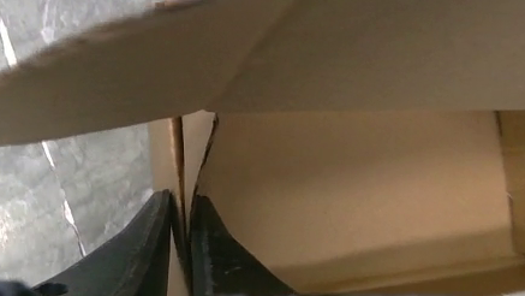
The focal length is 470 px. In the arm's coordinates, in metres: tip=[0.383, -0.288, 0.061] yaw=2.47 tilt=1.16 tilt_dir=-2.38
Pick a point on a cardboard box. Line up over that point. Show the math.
Cardboard box: at (393, 147)
Going straight down, the gripper lands at: (182, 205)
Gap right in the picture ≈ 0.111 m
Gap up in the picture ≈ 0.039 m
Picture right, in the arm's axes = (cos(yaw), sin(yaw)) = (cos(2.47), sin(2.47)) = (-0.783, 0.622)
Picture up, in the arm's axes = (-sin(yaw), cos(yaw)) = (-0.622, -0.783)
Move = gap right × picture right + gap up × picture up = 0.111 × (-0.783, 0.622) + 0.039 × (-0.622, -0.783) = (-0.111, 0.039) m
New position = tip + move = (0.383, -0.288) + (-0.111, 0.039) = (0.272, -0.249) m
Distance to move = √((-0.111)² + 0.039²) = 0.118 m
Already lined up (within 0.02 m)? 0.118 ≥ 0.02, so no
